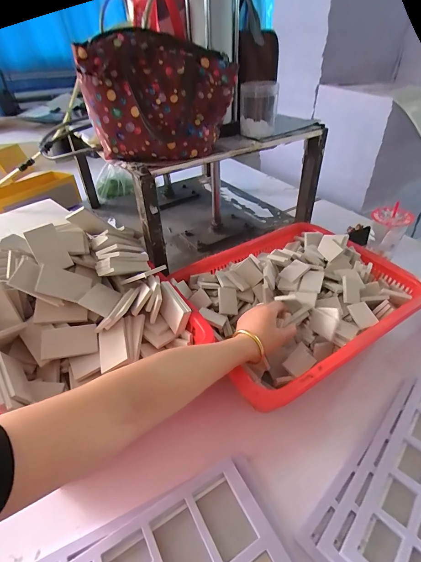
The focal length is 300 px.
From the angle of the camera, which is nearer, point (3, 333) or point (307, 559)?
point (307, 559)

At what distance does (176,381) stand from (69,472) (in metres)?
0.136

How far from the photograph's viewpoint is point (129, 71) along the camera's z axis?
0.496 m

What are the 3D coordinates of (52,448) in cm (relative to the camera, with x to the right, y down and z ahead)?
(-13.3, 14.1, 25.6)

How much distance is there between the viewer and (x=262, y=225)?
932mm

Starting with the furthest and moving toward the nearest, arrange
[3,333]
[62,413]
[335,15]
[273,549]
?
[335,15]
[3,333]
[273,549]
[62,413]

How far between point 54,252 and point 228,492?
51.2 cm

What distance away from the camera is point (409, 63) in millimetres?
1227

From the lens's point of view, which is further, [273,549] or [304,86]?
[304,86]

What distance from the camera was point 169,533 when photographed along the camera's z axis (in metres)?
0.416

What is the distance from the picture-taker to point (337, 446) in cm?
50.6

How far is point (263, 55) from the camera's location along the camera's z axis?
64.5cm

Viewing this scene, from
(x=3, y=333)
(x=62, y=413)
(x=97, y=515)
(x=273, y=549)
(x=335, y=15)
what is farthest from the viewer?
(x=335, y=15)

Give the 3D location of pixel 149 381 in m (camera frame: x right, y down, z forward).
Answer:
(-0.066, 0.110, 0.331)

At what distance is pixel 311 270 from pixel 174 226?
19.93 inches

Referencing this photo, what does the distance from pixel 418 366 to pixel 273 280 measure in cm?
35.7

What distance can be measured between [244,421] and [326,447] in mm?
140

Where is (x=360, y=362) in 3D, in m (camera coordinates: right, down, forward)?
(0.317, 0.172, 0.640)

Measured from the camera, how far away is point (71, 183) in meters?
1.109

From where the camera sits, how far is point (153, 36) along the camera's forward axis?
48.1cm

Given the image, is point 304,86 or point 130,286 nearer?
point 130,286

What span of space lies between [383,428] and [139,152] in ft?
2.143

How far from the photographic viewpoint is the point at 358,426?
53.0 cm
